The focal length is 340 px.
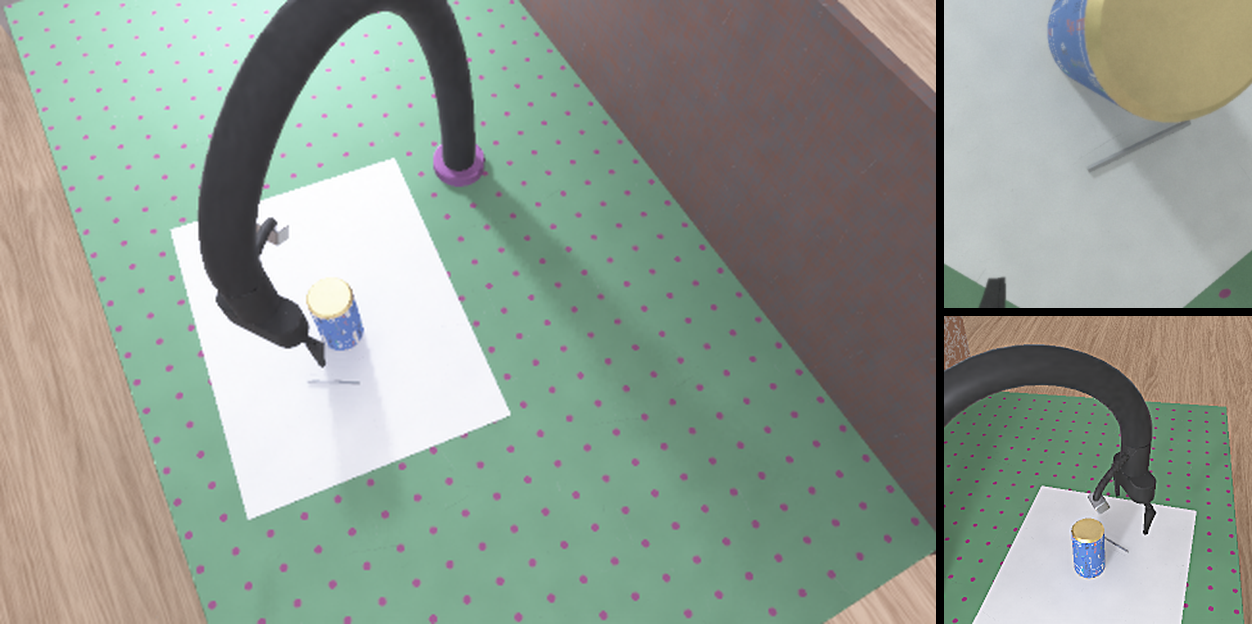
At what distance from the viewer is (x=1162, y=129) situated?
0.263 meters

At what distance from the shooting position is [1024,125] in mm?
235

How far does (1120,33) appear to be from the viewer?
0.371 ft

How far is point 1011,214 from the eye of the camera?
25.3 cm

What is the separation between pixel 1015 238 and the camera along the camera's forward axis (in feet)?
0.854

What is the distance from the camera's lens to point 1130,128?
25.6 centimetres

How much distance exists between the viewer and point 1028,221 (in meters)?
0.259

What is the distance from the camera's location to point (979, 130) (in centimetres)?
22.8
